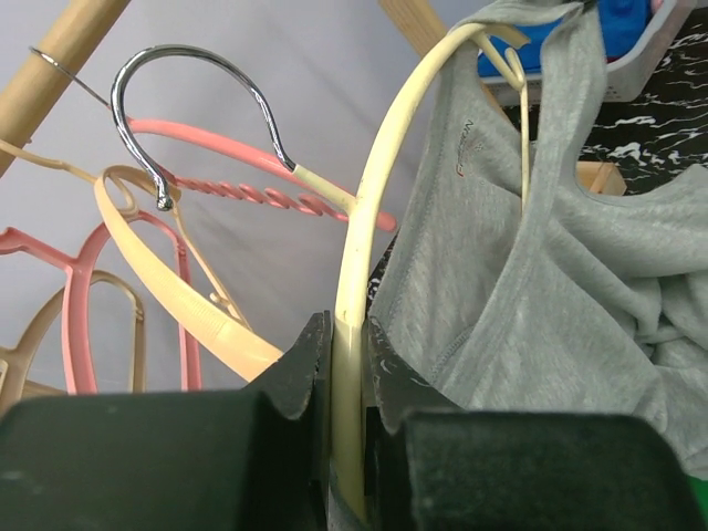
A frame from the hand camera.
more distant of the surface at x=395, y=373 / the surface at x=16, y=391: surface at x=16, y=391
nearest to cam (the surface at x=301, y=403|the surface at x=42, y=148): surface at x=301, y=403
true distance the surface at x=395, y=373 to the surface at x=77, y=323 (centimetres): 29.2
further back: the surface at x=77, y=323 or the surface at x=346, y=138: surface at x=346, y=138
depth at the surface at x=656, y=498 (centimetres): 3.0
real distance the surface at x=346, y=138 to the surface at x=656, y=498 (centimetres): 76.6
